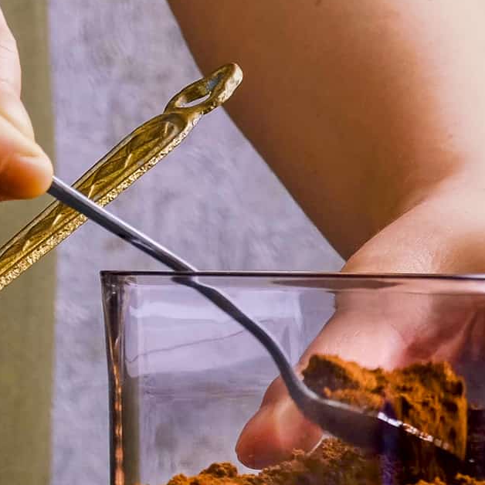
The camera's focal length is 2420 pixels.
camera range to the spoon at (299, 391) (centimeters): 59.0
the spot at pixel (354, 382) distance from viewpoint (centimeters): 58.9
the spot at pixel (402, 298) z distance from camera (centimeters): 58.8
the spot at pixel (133, 434) depth (centimeters): 61.4
